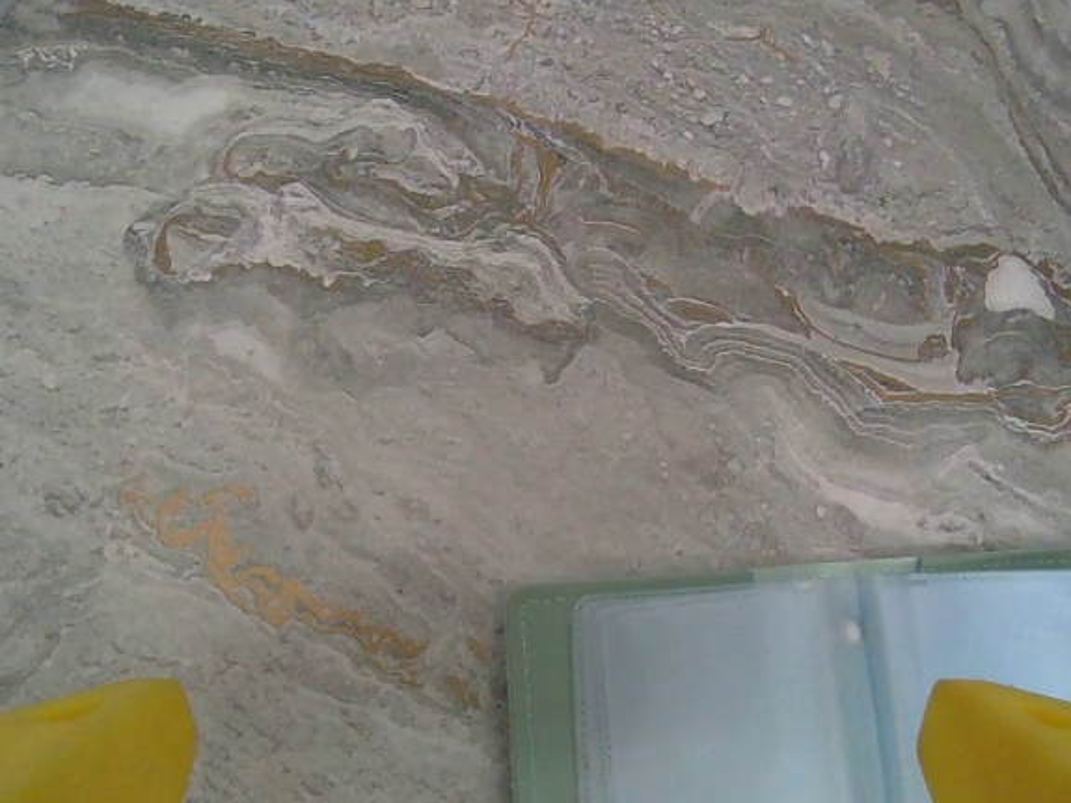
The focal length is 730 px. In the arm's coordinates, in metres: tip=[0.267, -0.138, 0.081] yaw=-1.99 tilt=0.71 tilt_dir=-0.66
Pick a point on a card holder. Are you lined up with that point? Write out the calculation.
Card holder: pixel (742, 725)
Spot straight below the gripper: (496, 682)
Gap right in the picture ≈ 0.055 m
Gap up in the picture ≈ -0.011 m
Picture right, in the arm's axes = (cos(yaw), sin(yaw)) = (cos(-1.99), sin(-1.99)) = (-0.407, -0.913)
Picture up, in the arm's axes = (-sin(yaw), cos(yaw)) = (0.913, -0.407)
Move = gap right * picture right + gap up * picture up = 0.055 * (-0.407, -0.913) + (-0.011) * (0.913, -0.407) = (-0.032, -0.046) m
Target = tip + move = (0.267, -0.138) + (-0.032, -0.046) = (0.235, -0.184) m
Distance to move = sqrt((-0.032)^2 + (-0.046)^2) = 0.056 m
Lined up (within 0.02 m)? 0.056 >= 0.02, so no
